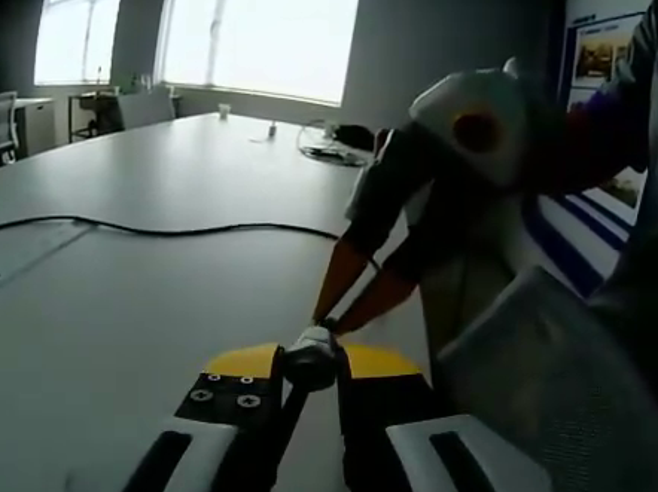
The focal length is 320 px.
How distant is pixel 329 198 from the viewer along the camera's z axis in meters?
0.798

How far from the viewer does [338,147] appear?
55.40 inches

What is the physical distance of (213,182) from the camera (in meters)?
0.760

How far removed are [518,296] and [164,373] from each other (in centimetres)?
37.1

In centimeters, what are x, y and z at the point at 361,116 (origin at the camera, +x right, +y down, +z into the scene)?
(24.9, -95.8, 221.0)

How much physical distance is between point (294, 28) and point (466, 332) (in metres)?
2.538

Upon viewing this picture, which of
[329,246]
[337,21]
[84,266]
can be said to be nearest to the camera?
[84,266]

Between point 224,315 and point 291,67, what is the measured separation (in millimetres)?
2388

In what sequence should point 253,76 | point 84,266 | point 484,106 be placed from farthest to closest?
point 253,76 → point 84,266 → point 484,106

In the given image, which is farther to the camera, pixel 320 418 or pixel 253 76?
pixel 253 76

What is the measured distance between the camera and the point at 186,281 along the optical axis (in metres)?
0.403

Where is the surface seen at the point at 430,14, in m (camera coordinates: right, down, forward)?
(0.783, -1.643, 1.750)

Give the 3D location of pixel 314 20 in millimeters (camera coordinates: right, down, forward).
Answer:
(-85, -1751, 2004)

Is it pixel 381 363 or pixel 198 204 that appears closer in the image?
pixel 381 363

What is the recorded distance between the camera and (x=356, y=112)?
220.0 cm

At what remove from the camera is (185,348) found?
307mm

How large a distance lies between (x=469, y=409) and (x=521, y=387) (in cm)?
6.4

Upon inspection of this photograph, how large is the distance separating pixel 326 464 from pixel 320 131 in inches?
71.28

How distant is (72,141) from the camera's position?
2409mm

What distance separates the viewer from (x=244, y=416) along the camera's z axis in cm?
7.3

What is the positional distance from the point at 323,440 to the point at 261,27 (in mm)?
2750

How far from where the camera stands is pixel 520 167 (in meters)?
0.149

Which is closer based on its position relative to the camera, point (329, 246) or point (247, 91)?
point (329, 246)
